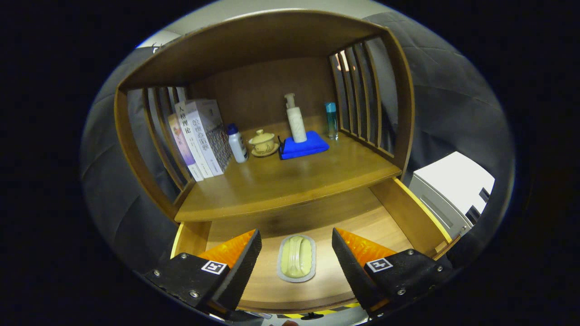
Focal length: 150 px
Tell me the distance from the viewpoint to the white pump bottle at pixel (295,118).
432mm
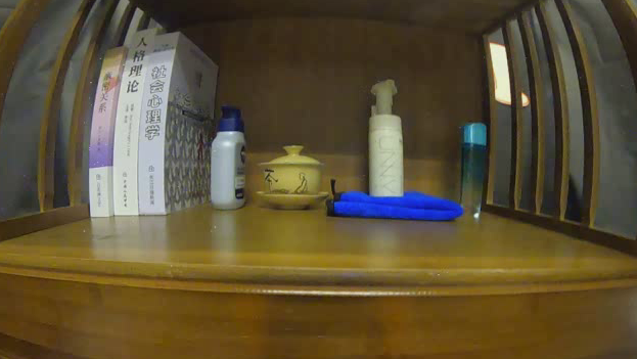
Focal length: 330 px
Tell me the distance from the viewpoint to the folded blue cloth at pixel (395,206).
379mm
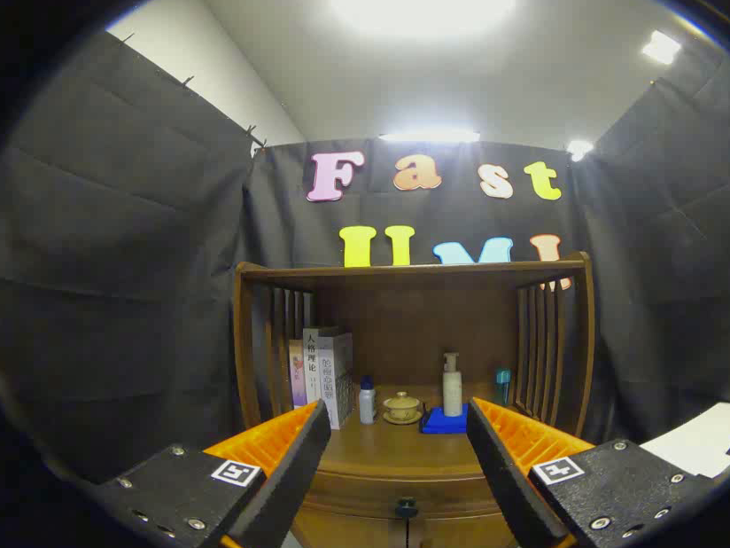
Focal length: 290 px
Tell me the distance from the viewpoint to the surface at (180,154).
943mm
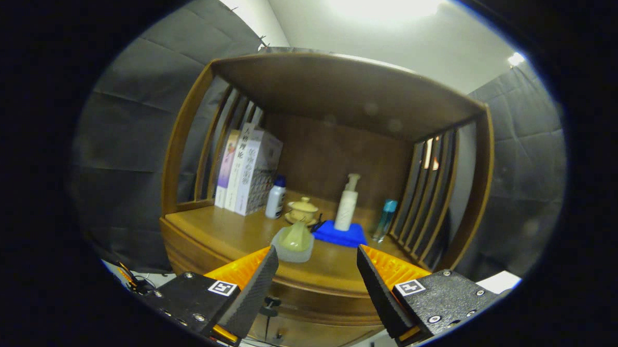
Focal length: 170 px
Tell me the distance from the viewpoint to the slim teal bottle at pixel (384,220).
413mm
